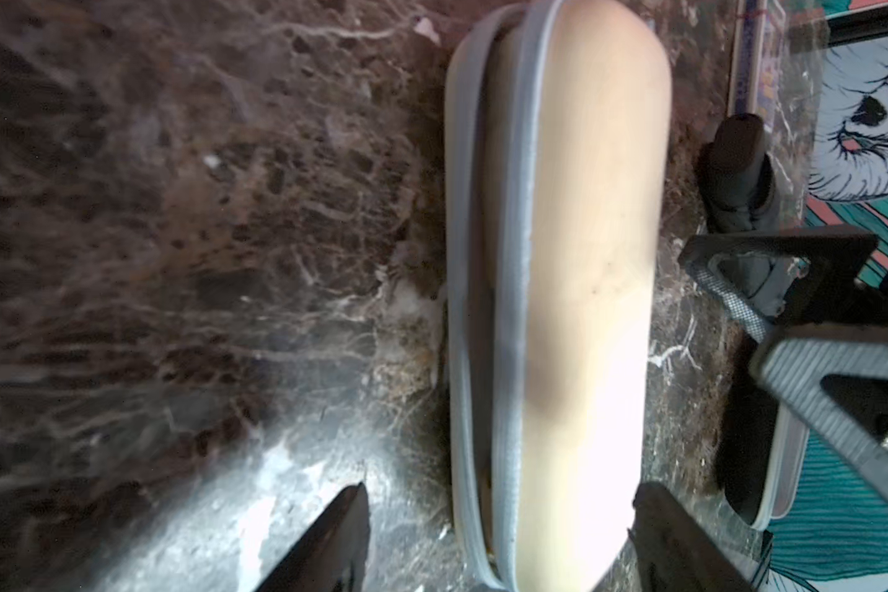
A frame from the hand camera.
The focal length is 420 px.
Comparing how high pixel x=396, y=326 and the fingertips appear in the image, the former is higher.
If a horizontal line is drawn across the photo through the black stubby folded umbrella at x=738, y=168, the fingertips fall below it.
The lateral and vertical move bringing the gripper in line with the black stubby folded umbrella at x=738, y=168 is 15.2 centimetres to the right and 2.1 centimetres up.
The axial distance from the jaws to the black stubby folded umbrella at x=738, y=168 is 19.4 centimetres.
